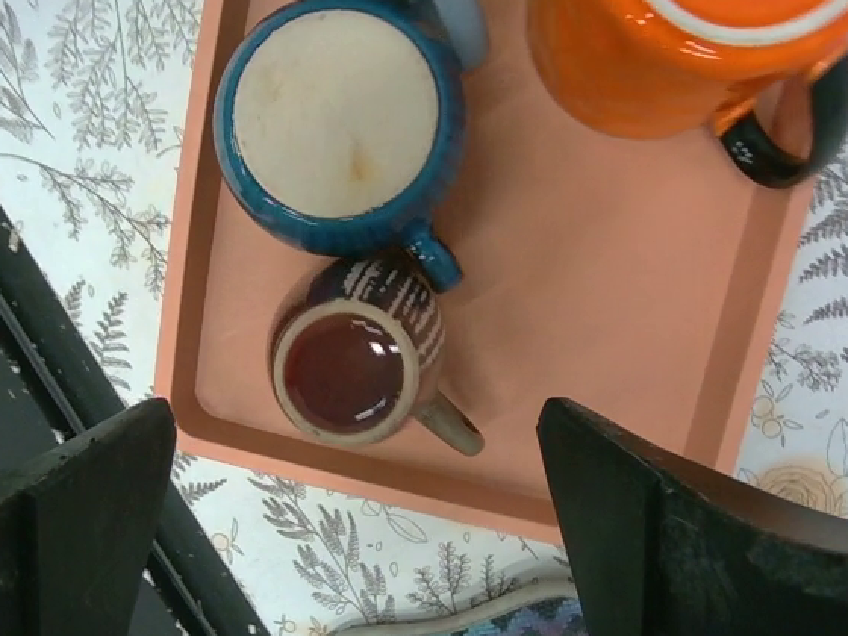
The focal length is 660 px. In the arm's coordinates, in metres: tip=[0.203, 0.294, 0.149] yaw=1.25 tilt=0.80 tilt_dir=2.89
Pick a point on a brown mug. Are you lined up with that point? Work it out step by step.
Brown mug: pixel (359, 333)
Going straight down, the gripper lands at: (365, 384)
Gap right in the image ≈ -0.002 m
Gap up in the image ≈ 0.014 m
Image right, in the arm's axes = (cos(yaw), sin(yaw)) = (cos(1.25), sin(1.25)) = (0.315, 0.949)
Image up, in the arm's axes = (-sin(yaw), cos(yaw)) = (-0.949, 0.315)
Move = gap right × image right + gap up × image up = -0.002 × (0.315, 0.949) + 0.014 × (-0.949, 0.315) = (-0.014, 0.003) m
New position = tip + move = (0.203, 0.294) + (-0.014, 0.003) = (0.189, 0.297) m
Distance to move = √((-0.014)² + 0.003²) = 0.014 m
Lined up (within 0.02 m)? 0.014 < 0.02, so yes
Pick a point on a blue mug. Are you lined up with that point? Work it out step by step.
Blue mug: pixel (341, 118)
Going straight down, the gripper lands at: (365, 384)
Gap right in the image ≈ -0.008 m
Gap up in the image ≈ 0.078 m
Image right, in the arm's axes = (cos(yaw), sin(yaw)) = (cos(1.25), sin(1.25)) = (0.315, 0.949)
Image up, in the arm's axes = (-sin(yaw), cos(yaw)) = (-0.949, 0.315)
Move = gap right × image right + gap up × image up = -0.008 × (0.315, 0.949) + 0.078 × (-0.949, 0.315) = (-0.077, 0.017) m
New position = tip + move = (0.203, 0.294) + (-0.077, 0.017) = (0.126, 0.311) m
Distance to move = √((-0.077)² + 0.017²) = 0.079 m
Lined up (within 0.02 m)? 0.079 ≥ 0.02, so no
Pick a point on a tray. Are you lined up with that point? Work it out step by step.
Tray: pixel (623, 246)
Going straight down, the gripper lands at: (365, 384)
Gap right in the image ≈ 0.098 m
Gap up in the image ≈ 0.042 m
Image right, in the arm's axes = (cos(yaw), sin(yaw)) = (cos(1.25), sin(1.25)) = (0.315, 0.949)
Image up, in the arm's axes = (-sin(yaw), cos(yaw)) = (-0.949, 0.315)
Move = gap right × image right + gap up × image up = 0.098 × (0.315, 0.949) + 0.042 × (-0.949, 0.315) = (-0.009, 0.106) m
New position = tip + move = (0.203, 0.294) + (-0.009, 0.106) = (0.194, 0.400) m
Distance to move = √((-0.009)² + 0.106²) = 0.106 m
Lined up (within 0.02 m)? 0.106 ≥ 0.02, so no
